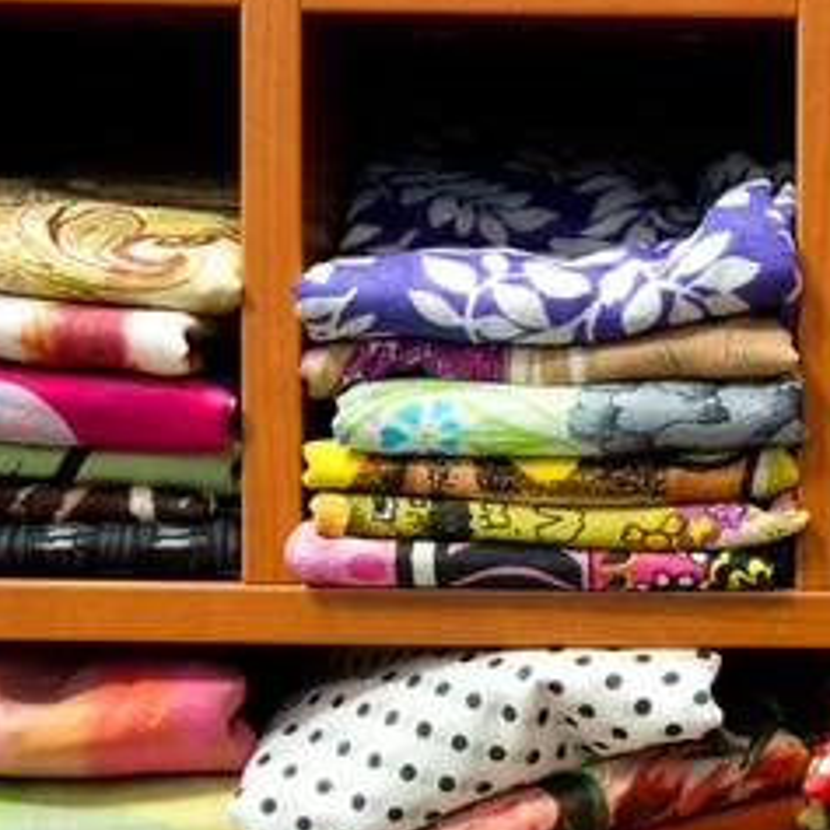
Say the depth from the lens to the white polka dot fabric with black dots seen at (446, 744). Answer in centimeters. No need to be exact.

154 centimeters

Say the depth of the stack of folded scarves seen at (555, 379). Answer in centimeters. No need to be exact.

155 centimeters

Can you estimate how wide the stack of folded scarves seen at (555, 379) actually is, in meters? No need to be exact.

0.25 meters

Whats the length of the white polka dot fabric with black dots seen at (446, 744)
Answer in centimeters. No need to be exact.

26 centimeters

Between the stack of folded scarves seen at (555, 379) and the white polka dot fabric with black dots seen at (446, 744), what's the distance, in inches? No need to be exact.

8 inches

